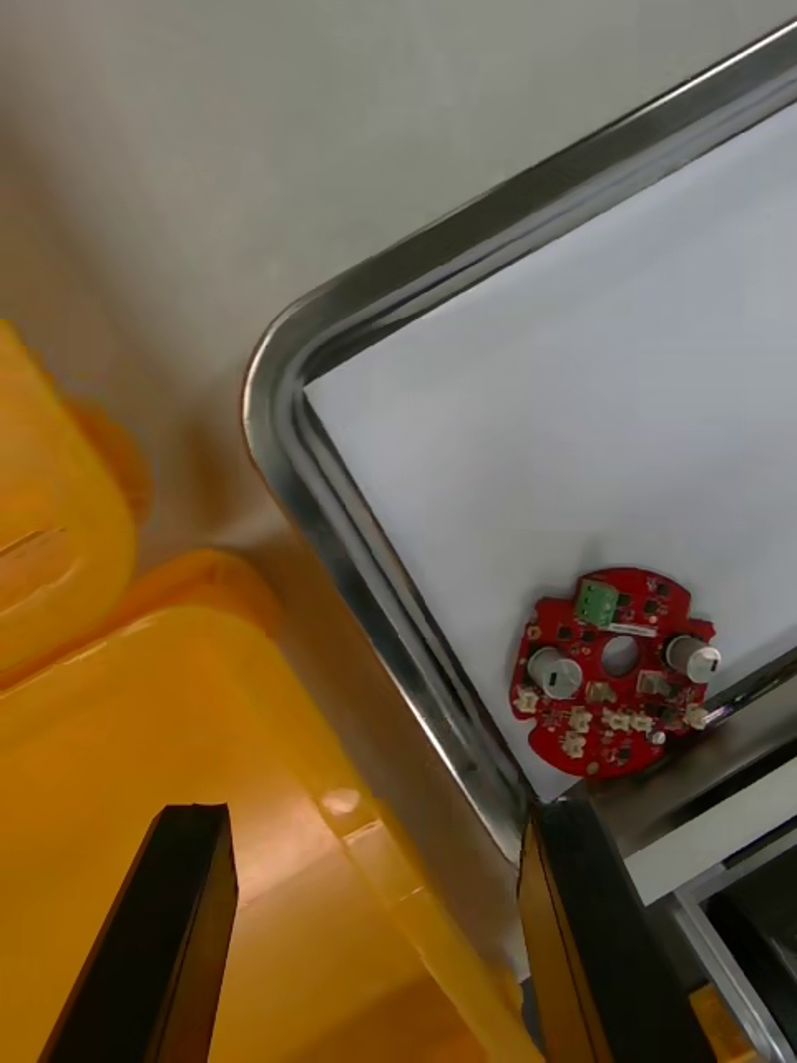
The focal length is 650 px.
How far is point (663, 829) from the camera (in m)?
0.269
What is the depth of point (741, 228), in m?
0.236
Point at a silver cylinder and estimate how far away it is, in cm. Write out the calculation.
Pixel: (548, 670)
Edge pixels: (535, 653), (575, 693)
Size in the image = √((575 - 535)² + (693 - 653)²) = 57 px
Actual size ≈ 2.1 cm
Depth = focal length × actual size / size in the image = 650 × 2.1 / 57 = 23.9 cm
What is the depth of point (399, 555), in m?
0.245
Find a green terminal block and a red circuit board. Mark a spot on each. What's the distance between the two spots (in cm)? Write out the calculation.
Green terminal block: pixel (593, 603), depth ≈ 25.7 cm
Red circuit board: pixel (615, 724), depth ≈ 27.0 cm
Offset in the image plane ≈ 5.4 cm
Depth offset = 27.0 - 25.7 = 1.3 cm
Straight-line distance = √(offset in the image plane² + depth offset²) = √(5.4² + 1.3²) = 5.6 cm
